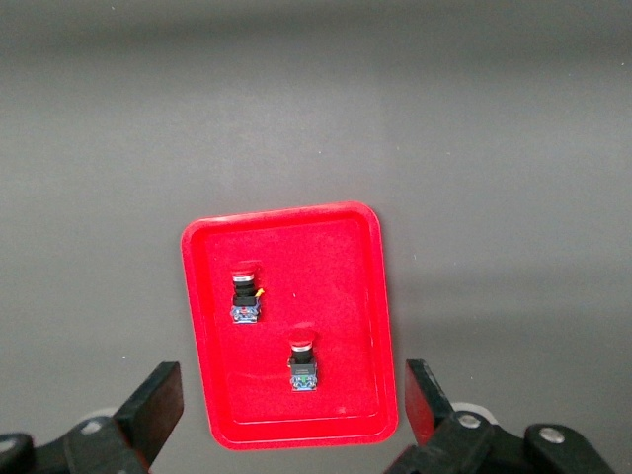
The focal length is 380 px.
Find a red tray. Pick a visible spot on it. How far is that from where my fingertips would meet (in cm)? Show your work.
Where the fingertips would meet: pixel (295, 385), depth ≈ 16.4 cm
Red tray: pixel (317, 256), depth ≈ 52.4 cm
Forward = object depth − fingertip depth = 52.4 − 16.4 = 36.0 cm
Right of the fingertips ≈ 0.8 cm
Down from the fingertips ≈ -4.2 cm
Total distance = √(forward² + right² + down²) = √(36.0² + 0.8² + (-4.2)²) = 36.3 cm
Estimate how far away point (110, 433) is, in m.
0.102
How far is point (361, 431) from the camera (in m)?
0.532
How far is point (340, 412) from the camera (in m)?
0.549
